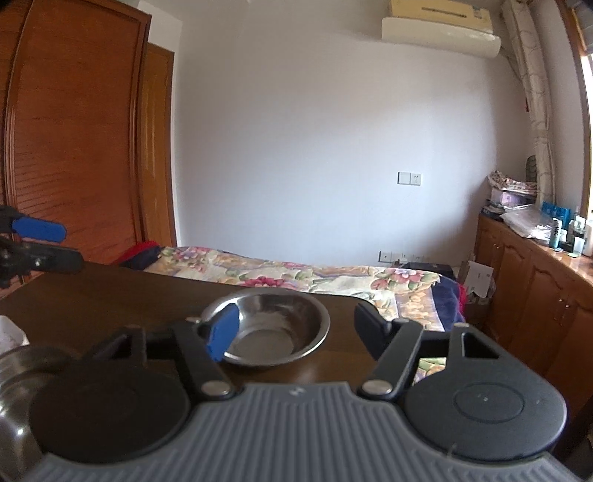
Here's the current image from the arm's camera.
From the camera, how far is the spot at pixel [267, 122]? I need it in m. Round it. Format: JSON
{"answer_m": 1.8}
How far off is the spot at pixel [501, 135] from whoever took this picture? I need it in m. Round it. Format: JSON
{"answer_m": 1.4}
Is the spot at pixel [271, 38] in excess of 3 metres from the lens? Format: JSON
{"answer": false}
